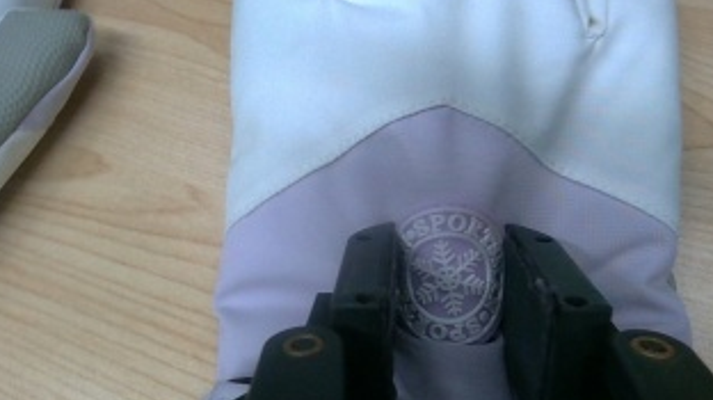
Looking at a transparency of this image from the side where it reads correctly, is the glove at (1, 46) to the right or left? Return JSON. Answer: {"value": "left"}
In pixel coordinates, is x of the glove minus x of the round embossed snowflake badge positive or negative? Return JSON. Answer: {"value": "negative"}
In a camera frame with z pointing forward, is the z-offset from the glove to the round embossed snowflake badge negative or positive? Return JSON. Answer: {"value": "negative"}
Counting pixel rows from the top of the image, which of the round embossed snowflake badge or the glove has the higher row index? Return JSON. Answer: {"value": "the round embossed snowflake badge"}
